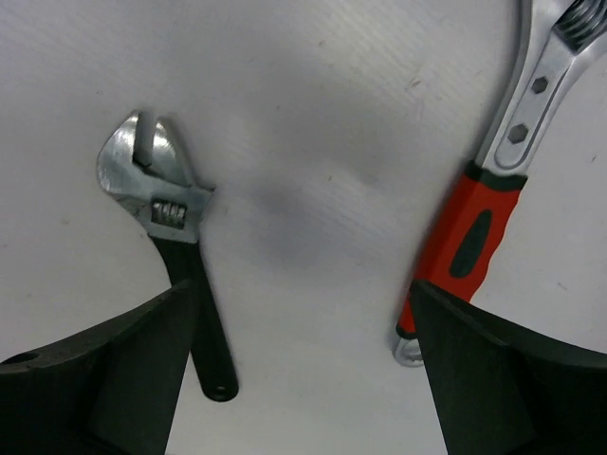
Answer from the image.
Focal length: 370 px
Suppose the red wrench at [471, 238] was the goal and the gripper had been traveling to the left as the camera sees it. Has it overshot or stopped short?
overshot
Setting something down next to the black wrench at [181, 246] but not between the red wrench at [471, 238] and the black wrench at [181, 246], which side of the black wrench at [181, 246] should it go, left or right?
left
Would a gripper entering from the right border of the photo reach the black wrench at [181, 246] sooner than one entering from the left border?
no
